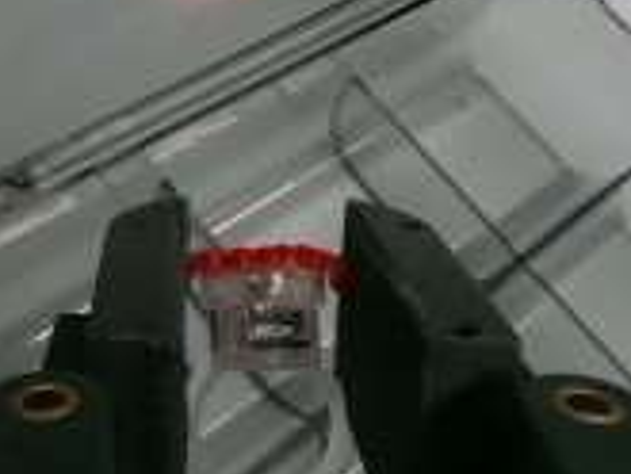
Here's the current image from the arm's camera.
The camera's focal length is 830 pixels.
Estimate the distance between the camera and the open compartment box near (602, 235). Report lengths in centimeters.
24.1cm.
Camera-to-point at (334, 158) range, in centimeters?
22.1cm.
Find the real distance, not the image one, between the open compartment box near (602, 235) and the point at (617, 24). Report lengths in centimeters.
5.7cm.
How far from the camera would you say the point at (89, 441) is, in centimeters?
6.4cm.
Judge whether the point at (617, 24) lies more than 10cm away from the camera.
Yes.
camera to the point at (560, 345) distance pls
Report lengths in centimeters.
22.0cm.
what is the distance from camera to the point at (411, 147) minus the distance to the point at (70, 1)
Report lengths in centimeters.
3.5cm.
